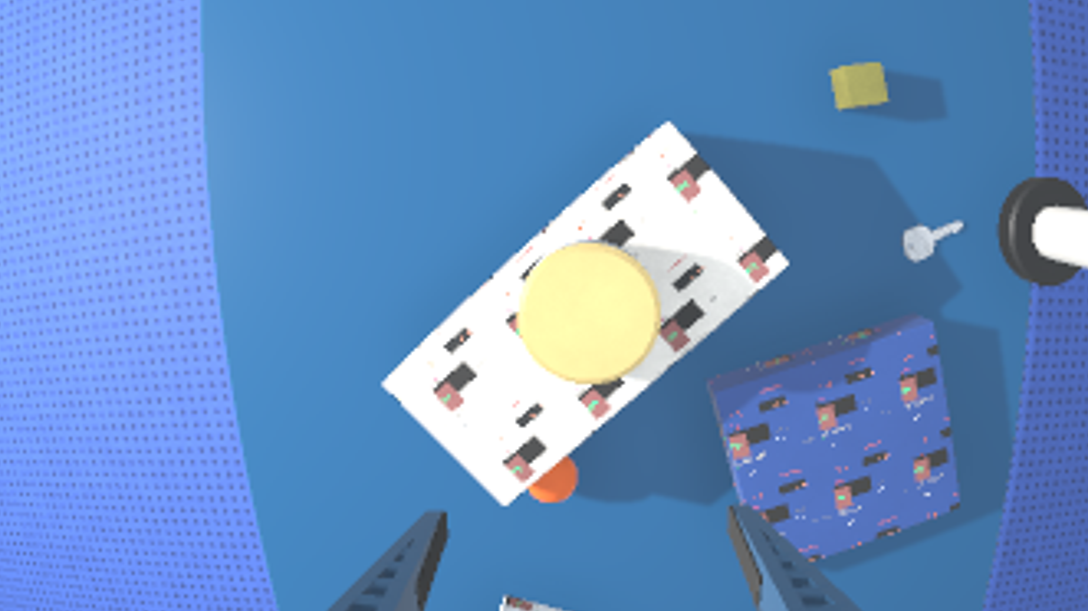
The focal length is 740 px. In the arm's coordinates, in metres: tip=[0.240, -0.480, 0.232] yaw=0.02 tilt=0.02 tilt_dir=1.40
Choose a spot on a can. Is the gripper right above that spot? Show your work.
Can: at (590, 313)
Where the gripper would land: (582, 320)
Error right in the image: about 0.005 m
Error up in the image: about 0.004 m
Image right, in the arm's axes = (cos(yaw), sin(yaw)) = (cos(0.02), sin(0.02)) = (1.000, 0.020)
Image up, in the arm's axes = (-sin(yaw), cos(yaw)) = (-0.020, 1.000)
Move = error right * image right + error up * image up = 0.005 * (1.000, 0.020) + 0.004 * (-0.020, 1.000) = (0.005, 0.004) m
Goal = tip + move = (0.240, -0.480) + (0.005, 0.004) = (0.245, -0.476) m
Length of the move = sqrt(0.005^2 + 0.004^2) = 0.006 m
Lined up (within 0.02 m)? 0.006 < 0.02, so yes
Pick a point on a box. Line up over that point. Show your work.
Box: at (550, 415)
Where the gripper would land: (582, 320)
Error right in the image: about -0.021 m
Error up in the image: about -0.069 m
Image right, in the arm's axes = (cos(yaw), sin(yaw)) = (cos(0.02), sin(0.02)) = (1.000, 0.020)
Image up, in the arm's axes = (-sin(yaw), cos(yaw)) = (-0.020, 1.000)
Move = error right * image right + error up * image up = -0.021 * (1.000, 0.020) + (-0.069) * (-0.020, 1.000) = (-0.020, -0.069) m
Goal = tip + move = (0.240, -0.480) + (-0.020, -0.069) = (0.220, -0.549) m
Length of the move = sqrt((-0.020)^2 + (-0.069)^2) = 0.072 m
Already lined up (within 0.02 m)? 0.072 >= 0.02, so no
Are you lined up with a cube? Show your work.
Cube: at (859, 87)
Where the gripper would land: (582, 320)
Error right in the image: about 0.199 m
Error up in the image: about 0.153 m
Image right, in the arm's axes = (cos(yaw), sin(yaw)) = (cos(0.02), sin(0.02)) = (1.000, 0.020)
Image up, in the arm's axes = (-sin(yaw), cos(yaw)) = (-0.020, 1.000)
Move = error right * image right + error up * image up = 0.199 * (1.000, 0.020) + 0.153 * (-0.020, 1.000) = (0.196, 0.157) m
Goal = tip + move = (0.240, -0.480) + (0.196, 0.157) = (0.436, -0.323) m
Length of the move = sqrt(0.196^2 + 0.157^2) = 0.251 m
Lined up (within 0.02 m)? 0.251 >= 0.02, so no
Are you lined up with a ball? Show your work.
Ball: at (557, 481)
Where the gripper would land: (582, 320)
Error right in the image: about -0.020 m
Error up in the image: about -0.133 m
Image right, in the arm's axes = (cos(yaw), sin(yaw)) = (cos(0.02), sin(0.02)) = (1.000, 0.020)
Image up, in the arm's axes = (-sin(yaw), cos(yaw)) = (-0.020, 1.000)
Move = error right * image right + error up * image up = -0.020 * (1.000, 0.020) + (-0.133) * (-0.020, 1.000) = (-0.017, -0.133) m
Goal = tip + move = (0.240, -0.480) + (-0.017, -0.133) = (0.223, -0.613) m
Length of the move = sqrt((-0.017)^2 + (-0.133)^2) = 0.134 m
Lined up (within 0.02 m)? 0.134 >= 0.02, so no
